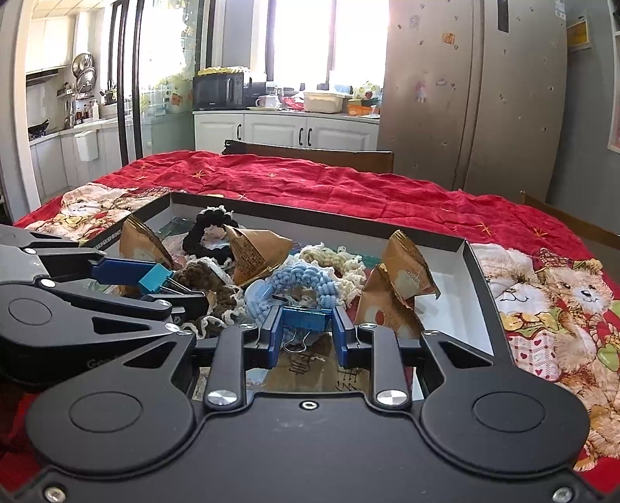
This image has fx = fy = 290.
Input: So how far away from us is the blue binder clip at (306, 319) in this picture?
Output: Roughly 5.4 in.
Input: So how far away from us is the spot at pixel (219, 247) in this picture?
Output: Roughly 9.2 in.
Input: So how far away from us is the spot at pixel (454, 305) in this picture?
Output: Roughly 8.2 in.
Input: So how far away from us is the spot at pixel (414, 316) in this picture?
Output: Roughly 5.9 in.
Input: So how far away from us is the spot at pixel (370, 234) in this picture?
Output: Roughly 10.3 in.
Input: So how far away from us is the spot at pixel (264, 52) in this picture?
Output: Roughly 75.9 in.
